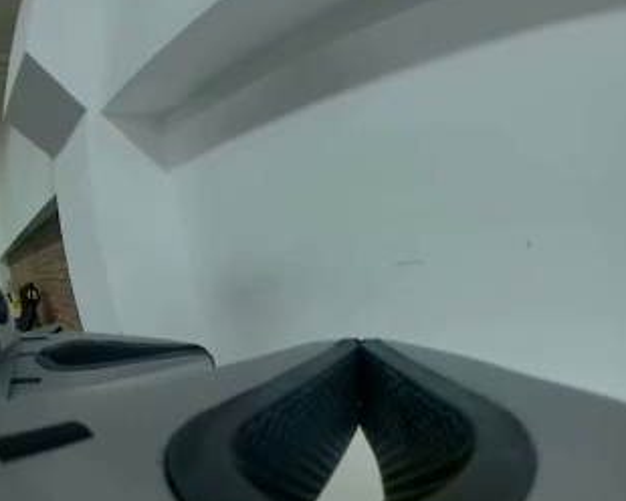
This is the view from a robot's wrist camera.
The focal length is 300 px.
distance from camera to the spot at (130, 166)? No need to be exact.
67 centimetres.

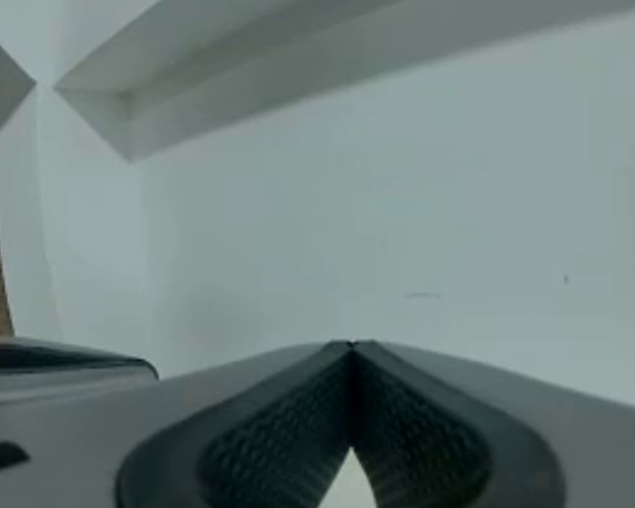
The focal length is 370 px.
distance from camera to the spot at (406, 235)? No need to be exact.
46 centimetres.

